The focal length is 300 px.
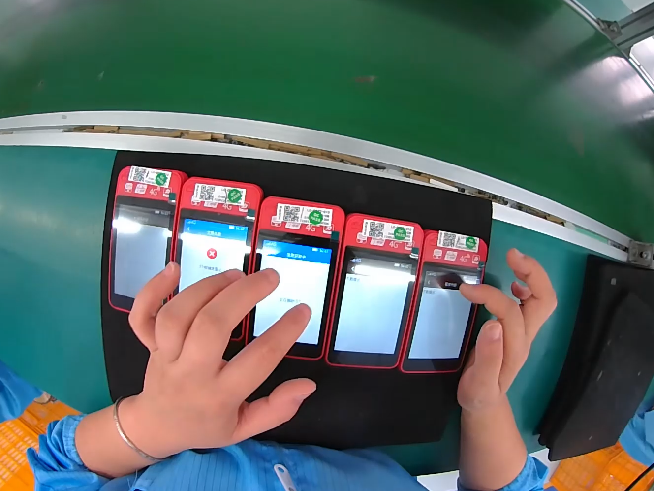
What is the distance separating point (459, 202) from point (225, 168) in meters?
0.202

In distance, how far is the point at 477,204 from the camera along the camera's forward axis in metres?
0.248

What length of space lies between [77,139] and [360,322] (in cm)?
33.5

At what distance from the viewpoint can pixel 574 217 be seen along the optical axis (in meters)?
0.279

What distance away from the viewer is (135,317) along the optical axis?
0.464 ft

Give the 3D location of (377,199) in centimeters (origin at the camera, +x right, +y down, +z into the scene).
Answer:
(4.1, -3.7, 24.0)

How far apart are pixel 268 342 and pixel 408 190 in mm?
165

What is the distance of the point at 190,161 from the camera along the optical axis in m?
0.234

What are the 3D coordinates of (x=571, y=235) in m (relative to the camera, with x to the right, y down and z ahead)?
(0.292, -0.011, 0.274)

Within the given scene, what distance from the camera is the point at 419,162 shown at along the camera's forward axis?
0.254 m

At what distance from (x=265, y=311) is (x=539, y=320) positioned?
0.216 m

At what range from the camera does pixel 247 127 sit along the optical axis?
0.237 metres

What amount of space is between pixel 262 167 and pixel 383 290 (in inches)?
5.33

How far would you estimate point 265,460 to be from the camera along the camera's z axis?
0.177 m

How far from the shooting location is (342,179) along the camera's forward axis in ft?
0.773

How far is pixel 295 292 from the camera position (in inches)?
8.61

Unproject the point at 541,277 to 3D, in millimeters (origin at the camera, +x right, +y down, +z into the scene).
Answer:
(162, 25, 185)
